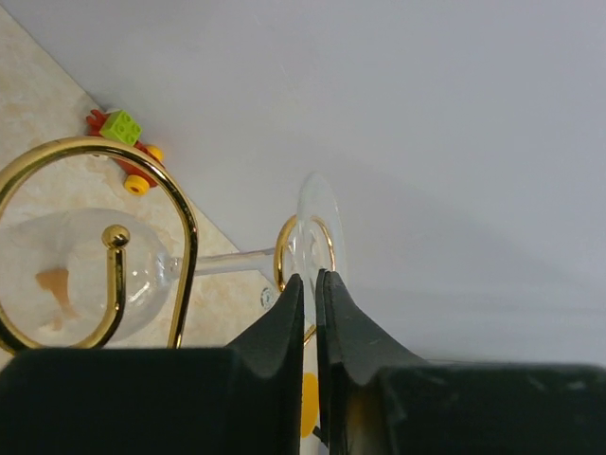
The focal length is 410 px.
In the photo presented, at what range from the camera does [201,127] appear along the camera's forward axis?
48.7cm

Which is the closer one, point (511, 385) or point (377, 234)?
point (511, 385)

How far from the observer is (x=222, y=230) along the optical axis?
681 mm

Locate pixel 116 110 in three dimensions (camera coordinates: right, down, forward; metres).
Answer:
(-0.216, -0.136, 0.480)

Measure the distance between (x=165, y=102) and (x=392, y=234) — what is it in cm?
34.9

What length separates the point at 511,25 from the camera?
1.036ft

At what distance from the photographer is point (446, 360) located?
0.993m

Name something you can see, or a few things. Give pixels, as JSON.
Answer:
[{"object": "clear wine glass", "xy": [59, 276]}]

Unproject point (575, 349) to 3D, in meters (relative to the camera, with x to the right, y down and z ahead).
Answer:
(0.542, 0.242, 0.790)

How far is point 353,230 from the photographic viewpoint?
0.610 m

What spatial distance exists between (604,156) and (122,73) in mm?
508

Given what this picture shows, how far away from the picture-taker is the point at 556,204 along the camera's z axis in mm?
473

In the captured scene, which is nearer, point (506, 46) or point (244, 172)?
point (506, 46)

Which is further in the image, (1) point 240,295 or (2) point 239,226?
(1) point 240,295

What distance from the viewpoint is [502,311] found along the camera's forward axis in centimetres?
72.6

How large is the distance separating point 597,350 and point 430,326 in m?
0.319

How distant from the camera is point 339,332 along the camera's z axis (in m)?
0.090

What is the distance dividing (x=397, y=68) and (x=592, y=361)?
0.800 m
